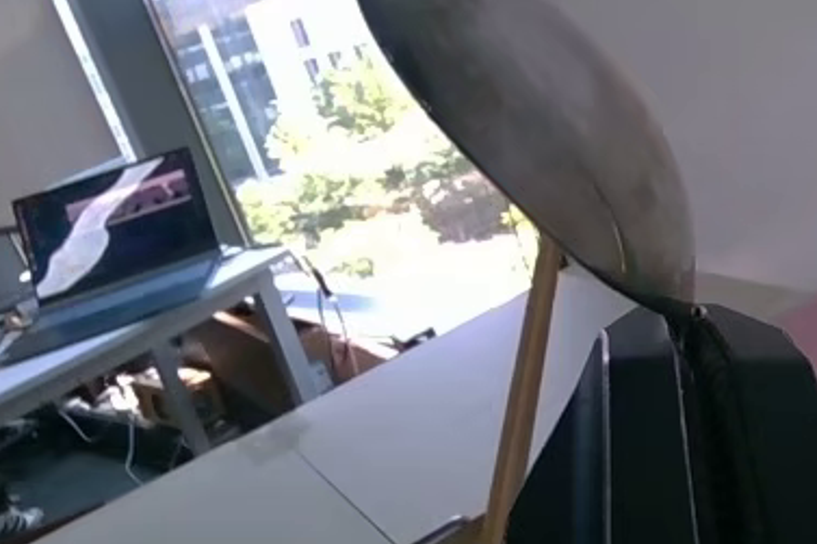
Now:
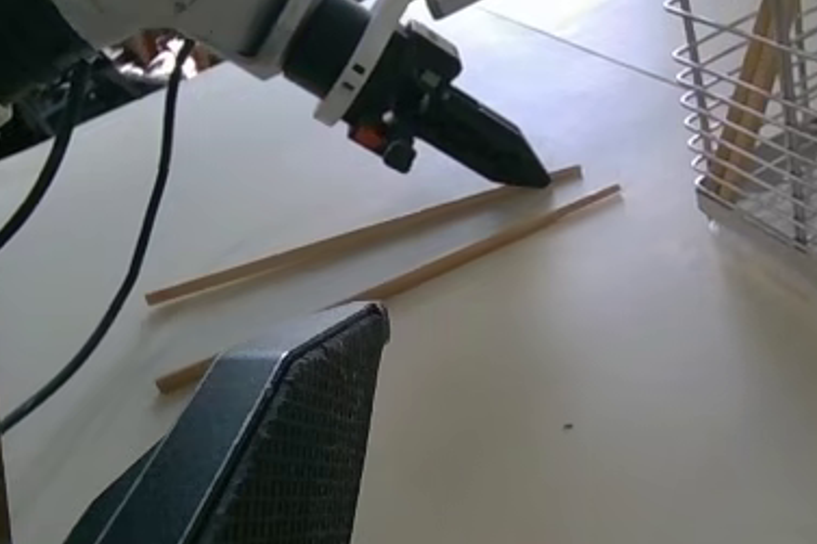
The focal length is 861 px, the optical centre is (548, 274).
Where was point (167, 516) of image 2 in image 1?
on the gripper
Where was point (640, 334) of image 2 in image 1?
out of view
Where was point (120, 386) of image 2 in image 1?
out of view
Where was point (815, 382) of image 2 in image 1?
out of view
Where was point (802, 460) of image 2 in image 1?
out of view
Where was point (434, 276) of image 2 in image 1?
out of view
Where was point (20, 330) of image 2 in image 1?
out of view
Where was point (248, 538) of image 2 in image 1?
on the gripper
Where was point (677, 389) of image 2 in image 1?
out of view
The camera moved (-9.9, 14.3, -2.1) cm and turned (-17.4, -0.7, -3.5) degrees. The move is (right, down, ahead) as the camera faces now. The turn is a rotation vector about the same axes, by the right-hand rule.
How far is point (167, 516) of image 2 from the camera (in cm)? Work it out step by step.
Same point in image 1: it moves with the camera, so can't triangulate
Depth by eye ≈ 6.1 cm
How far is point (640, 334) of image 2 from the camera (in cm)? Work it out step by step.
Same point in image 1: out of view, so can't triangulate
Depth by eye ≈ 34.6 cm
